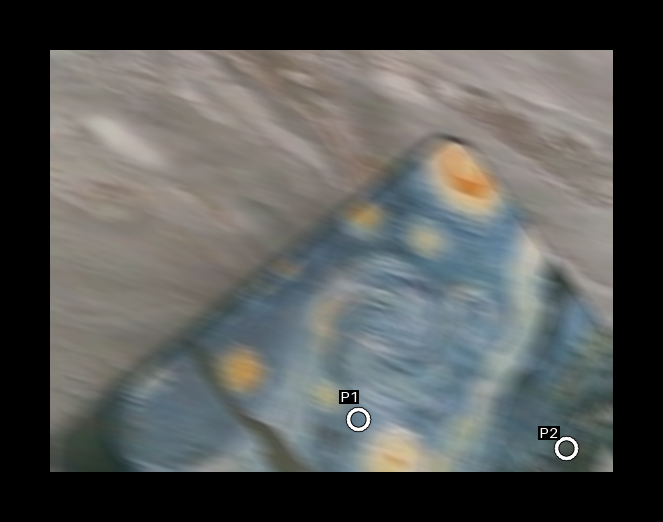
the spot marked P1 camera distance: 0.222 m
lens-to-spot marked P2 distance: 0.262 m
